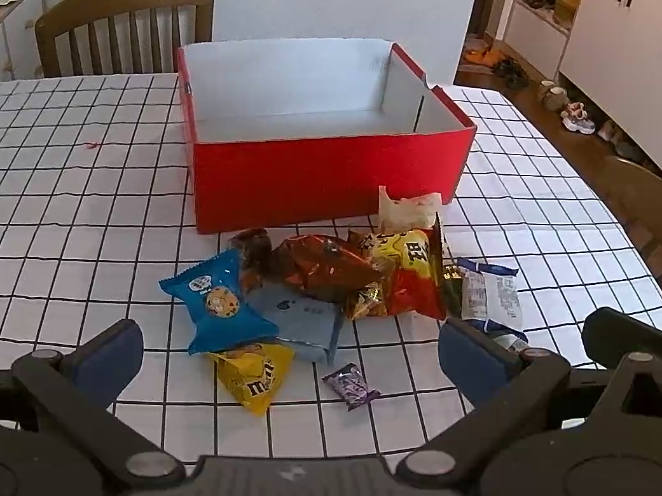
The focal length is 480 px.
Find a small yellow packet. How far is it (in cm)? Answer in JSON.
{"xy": [252, 373], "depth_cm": 31.7}
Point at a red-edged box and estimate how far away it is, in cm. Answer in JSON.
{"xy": [255, 152], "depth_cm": 39.6}
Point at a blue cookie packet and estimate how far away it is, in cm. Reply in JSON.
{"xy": [209, 287], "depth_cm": 36.0}
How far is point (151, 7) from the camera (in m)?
1.033
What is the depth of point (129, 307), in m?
0.383
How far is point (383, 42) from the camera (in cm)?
58.5
